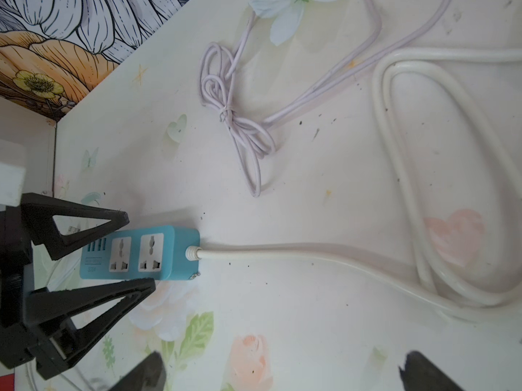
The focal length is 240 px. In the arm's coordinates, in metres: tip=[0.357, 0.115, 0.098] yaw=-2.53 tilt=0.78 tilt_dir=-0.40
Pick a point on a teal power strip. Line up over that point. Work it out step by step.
Teal power strip: pixel (140, 253)
Spot straight below the gripper: (344, 320)
Error right in the picture: about -0.191 m
Error up in the picture: about 0.046 m
Picture right, in the arm's axes = (cos(yaw), sin(yaw)) = (cos(-2.53), sin(-2.53)) = (-0.819, -0.574)
Picture up, in the arm's axes = (-sin(yaw), cos(yaw)) = (0.574, -0.819)
Move = error right * picture right + error up * picture up = -0.191 * (-0.819, -0.574) + 0.046 * (0.574, -0.819) = (0.183, 0.072) m
Goal = tip + move = (0.357, 0.115) + (0.183, 0.072) = (0.540, 0.187) m
Length of the move = sqrt(0.183^2 + 0.072^2) = 0.197 m
Lined up already (within 0.02 m)? 0.197 >= 0.02, so no
